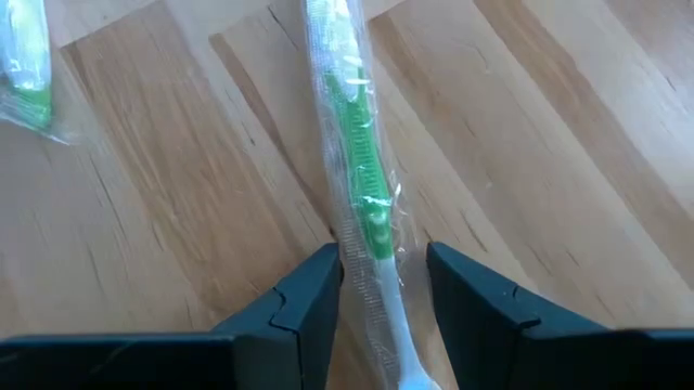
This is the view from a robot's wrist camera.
What side-to-side motion aligns the claw with the wrapped green toothbrush at (358, 163) in inches?
left: 0.4
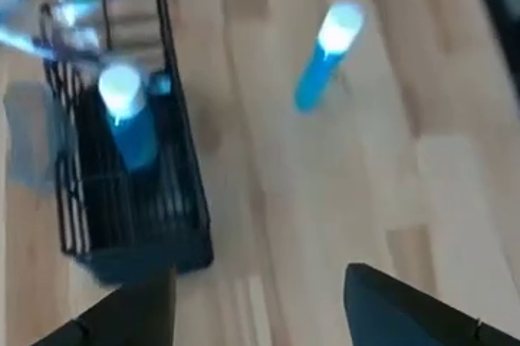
What side-to-side motion aligns the claw with the small blue bottle at (125, 108) in inches?
left: 2.4
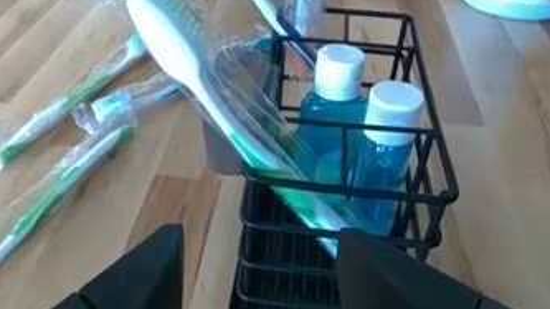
What side-to-side motion aligns the claw with the loose green toothbrushes at (18, 220) in inches?
left: 4.8
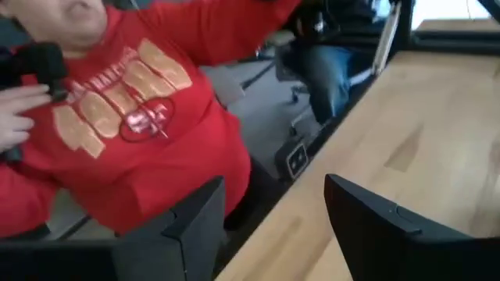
What side-to-side motion aligns the claw with the red sweatshirt at (133, 117) in inches?
left: 8.6
